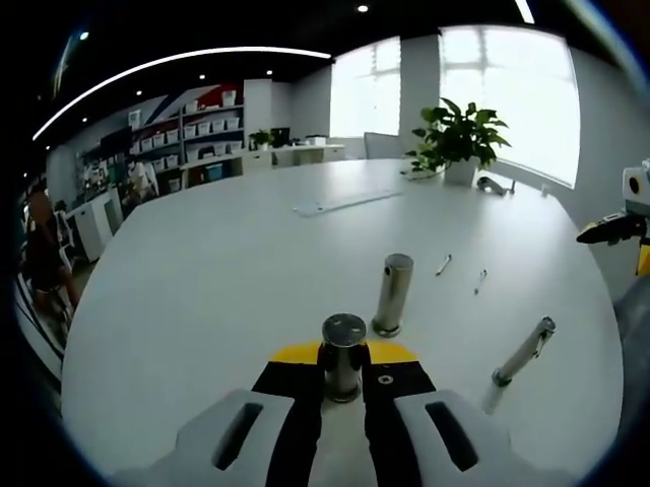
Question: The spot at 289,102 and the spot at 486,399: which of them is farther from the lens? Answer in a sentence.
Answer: It's the spot at 289,102.

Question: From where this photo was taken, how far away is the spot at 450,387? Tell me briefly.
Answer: Estimated at 11.3 centimetres.

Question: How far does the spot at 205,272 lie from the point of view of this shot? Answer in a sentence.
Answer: I'd say 22.4 centimetres.

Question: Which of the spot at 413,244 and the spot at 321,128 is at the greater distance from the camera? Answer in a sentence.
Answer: My answer is the spot at 321,128.

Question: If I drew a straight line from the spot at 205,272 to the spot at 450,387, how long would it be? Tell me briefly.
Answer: Somewhere around 27.2 centimetres.

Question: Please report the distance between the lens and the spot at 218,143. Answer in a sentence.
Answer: The camera is 393.4 centimetres from the spot at 218,143.

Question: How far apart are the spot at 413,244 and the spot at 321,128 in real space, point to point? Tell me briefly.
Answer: approx 474.8 centimetres

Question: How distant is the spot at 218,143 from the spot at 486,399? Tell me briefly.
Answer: Just about 540.7 centimetres.

